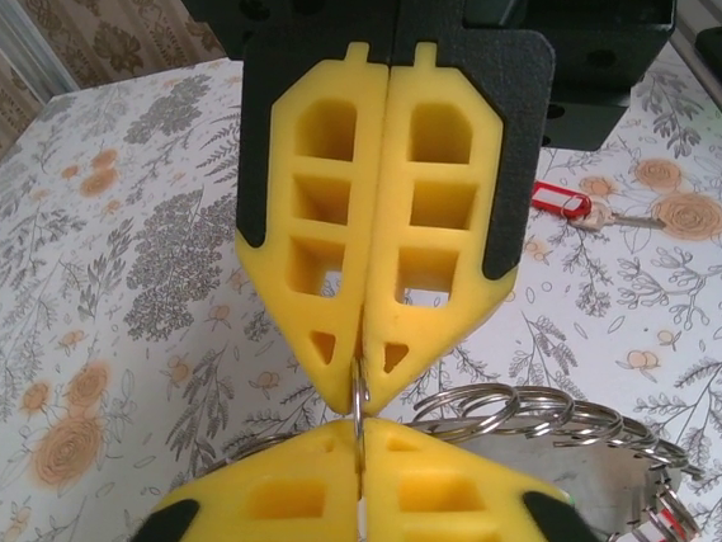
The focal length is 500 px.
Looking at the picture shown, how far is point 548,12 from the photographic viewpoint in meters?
0.101

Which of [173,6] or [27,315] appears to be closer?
[27,315]

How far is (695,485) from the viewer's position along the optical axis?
21.3 cm

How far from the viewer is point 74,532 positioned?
26.2 centimetres

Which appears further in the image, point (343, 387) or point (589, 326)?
point (589, 326)

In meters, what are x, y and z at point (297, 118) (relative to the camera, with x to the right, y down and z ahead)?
(-0.011, -0.027, 0.087)

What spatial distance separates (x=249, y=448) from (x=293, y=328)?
204mm

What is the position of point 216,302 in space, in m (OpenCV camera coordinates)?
(-0.101, 0.022, 0.343)

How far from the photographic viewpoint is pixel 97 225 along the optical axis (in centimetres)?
43.7

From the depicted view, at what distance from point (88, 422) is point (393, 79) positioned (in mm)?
311

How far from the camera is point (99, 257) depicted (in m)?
0.407

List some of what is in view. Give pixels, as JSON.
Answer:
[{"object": "keyring", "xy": [537, 410]}]

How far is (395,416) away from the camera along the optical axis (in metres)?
0.262

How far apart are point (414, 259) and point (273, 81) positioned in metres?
0.041

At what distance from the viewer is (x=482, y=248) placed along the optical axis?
0.083 m

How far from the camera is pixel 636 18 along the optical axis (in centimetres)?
9.8

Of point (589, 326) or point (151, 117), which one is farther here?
point (151, 117)
